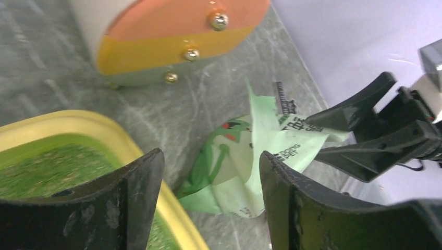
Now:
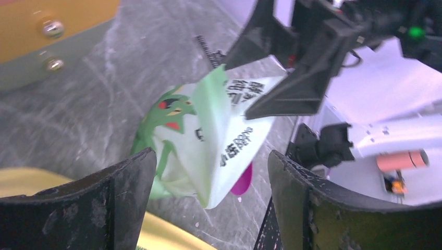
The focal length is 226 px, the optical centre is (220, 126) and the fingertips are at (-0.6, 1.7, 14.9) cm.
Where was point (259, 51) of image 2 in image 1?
[344, 124]
